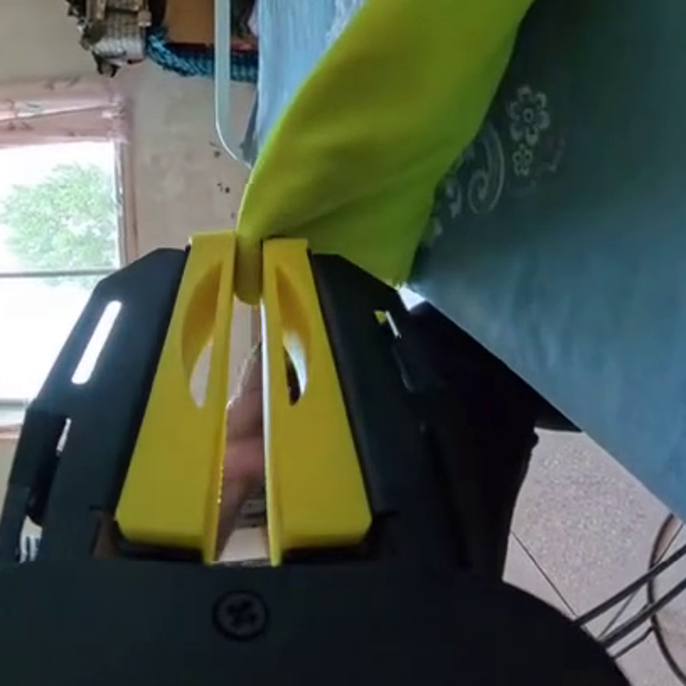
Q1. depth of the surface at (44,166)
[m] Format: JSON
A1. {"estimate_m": 4.22}

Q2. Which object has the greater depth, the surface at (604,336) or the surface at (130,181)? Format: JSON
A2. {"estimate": "surface at (130,181)"}

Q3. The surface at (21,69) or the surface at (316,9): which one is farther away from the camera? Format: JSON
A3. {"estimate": "surface at (21,69)"}

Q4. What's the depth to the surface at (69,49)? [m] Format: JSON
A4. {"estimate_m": 3.57}

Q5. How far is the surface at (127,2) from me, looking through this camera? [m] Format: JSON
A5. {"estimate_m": 2.69}

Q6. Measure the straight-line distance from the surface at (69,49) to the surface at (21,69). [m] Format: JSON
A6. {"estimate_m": 0.58}

